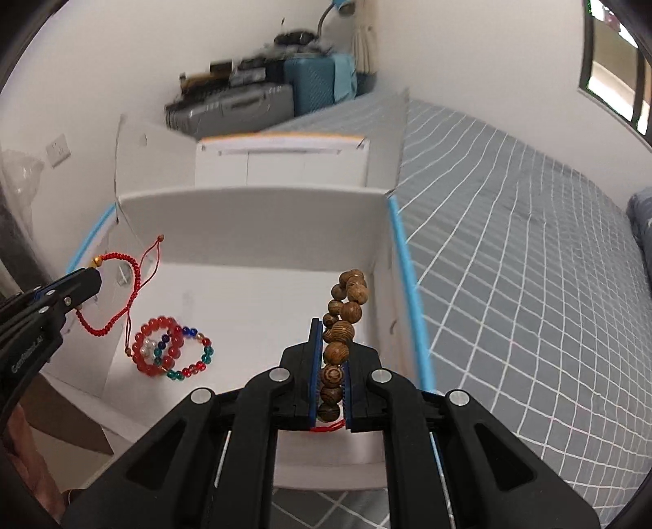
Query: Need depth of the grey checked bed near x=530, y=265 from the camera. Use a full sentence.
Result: The camera is separated from the grey checked bed near x=530, y=265 by 36.1cm.
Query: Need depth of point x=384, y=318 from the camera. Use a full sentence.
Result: The camera is separated from point x=384, y=318 by 23.2cm.
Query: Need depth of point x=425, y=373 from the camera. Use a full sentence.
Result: The camera is separated from point x=425, y=373 by 12.5cm.
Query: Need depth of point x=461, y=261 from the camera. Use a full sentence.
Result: The camera is separated from point x=461, y=261 by 35.1cm.
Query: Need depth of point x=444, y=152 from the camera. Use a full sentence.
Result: The camera is separated from point x=444, y=152 by 67.6cm.
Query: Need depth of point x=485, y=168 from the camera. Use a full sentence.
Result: The camera is separated from point x=485, y=168 by 64.2cm.
